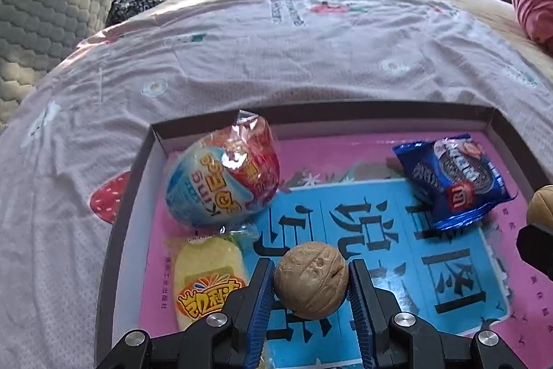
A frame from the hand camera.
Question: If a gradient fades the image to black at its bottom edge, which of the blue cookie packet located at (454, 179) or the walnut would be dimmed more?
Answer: the walnut

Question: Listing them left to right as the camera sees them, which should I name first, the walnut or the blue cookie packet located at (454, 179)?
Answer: the walnut

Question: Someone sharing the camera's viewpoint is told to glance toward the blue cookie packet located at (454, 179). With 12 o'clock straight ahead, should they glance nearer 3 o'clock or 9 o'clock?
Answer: 3 o'clock

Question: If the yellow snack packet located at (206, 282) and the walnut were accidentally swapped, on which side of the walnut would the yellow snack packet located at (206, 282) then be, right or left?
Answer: right

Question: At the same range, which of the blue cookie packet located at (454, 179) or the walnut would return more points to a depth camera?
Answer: the blue cookie packet

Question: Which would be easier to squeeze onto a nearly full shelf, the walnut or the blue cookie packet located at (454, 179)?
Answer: the walnut

